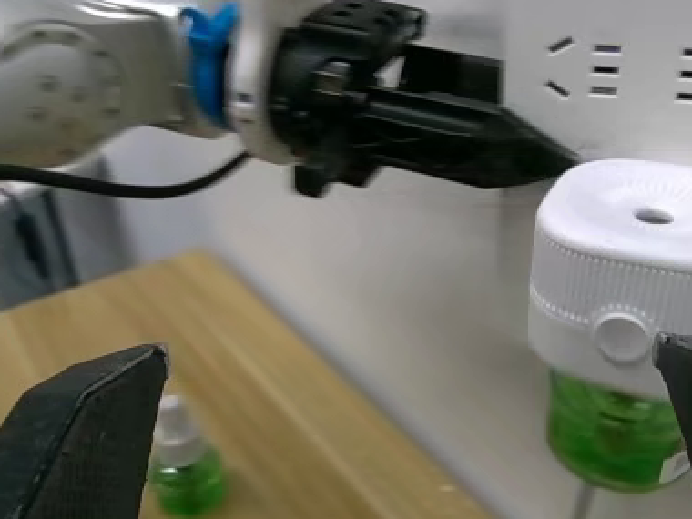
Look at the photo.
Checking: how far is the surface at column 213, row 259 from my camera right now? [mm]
around 713 mm
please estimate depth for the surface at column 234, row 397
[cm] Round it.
around 54 cm
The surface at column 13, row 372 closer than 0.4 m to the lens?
nope
